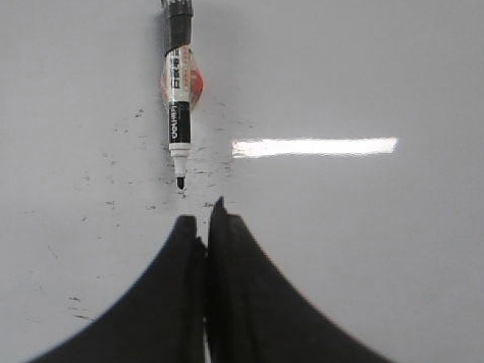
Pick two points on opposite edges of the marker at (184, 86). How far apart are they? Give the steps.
Real size ~ 2.7 cm
Edges: (162, 89), (201, 84)
Size in the image = sqrt((201 - 162)**2 + (89 - 84)**2) = 39 px
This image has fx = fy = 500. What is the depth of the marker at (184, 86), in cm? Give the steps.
Depth = focal length * real size / size in the image = 500 * 2.7 / 39 = 34.6 cm
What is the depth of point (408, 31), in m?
0.37
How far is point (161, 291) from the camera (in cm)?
8.5
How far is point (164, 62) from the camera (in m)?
0.34
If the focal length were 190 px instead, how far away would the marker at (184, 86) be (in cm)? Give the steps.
Depth = focal length * real size / size in the image = 190 * 2.7 / 39 = 13.2 cm
